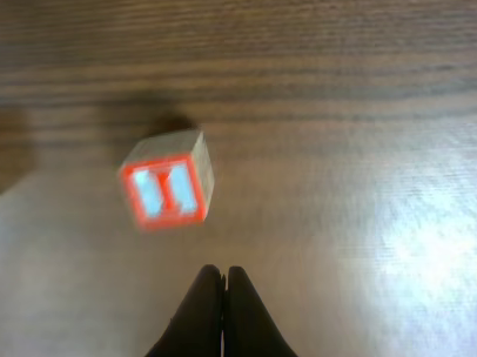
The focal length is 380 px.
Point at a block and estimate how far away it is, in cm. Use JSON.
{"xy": [166, 170], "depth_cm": 15.2}
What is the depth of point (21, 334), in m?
0.23
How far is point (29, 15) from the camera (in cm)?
16.6
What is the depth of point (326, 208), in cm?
18.7
